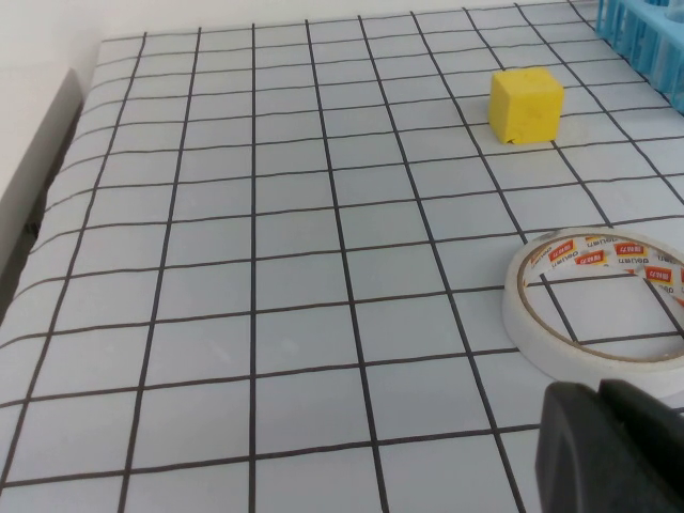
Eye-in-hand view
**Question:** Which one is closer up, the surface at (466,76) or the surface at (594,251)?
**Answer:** surface at (594,251)

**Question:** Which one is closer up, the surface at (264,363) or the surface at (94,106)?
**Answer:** surface at (264,363)

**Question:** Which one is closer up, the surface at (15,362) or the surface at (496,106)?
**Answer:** surface at (15,362)

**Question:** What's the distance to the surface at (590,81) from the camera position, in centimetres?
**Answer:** 51

